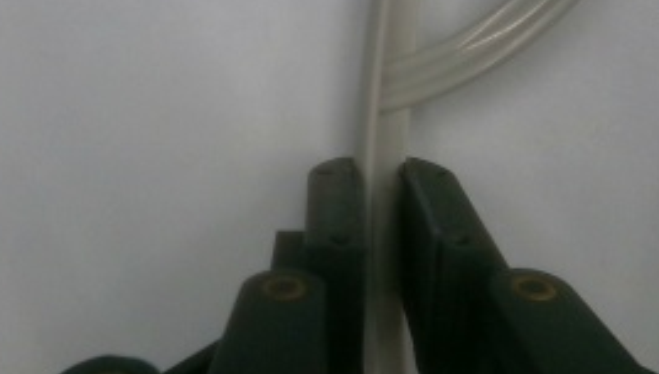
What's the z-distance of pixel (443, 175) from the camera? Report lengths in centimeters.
9 centimeters
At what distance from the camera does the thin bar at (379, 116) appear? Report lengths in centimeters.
9 centimeters
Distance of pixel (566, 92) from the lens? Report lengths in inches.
4 inches
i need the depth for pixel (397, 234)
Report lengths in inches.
4 inches
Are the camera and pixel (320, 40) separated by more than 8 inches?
no
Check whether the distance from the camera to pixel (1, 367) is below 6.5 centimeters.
no
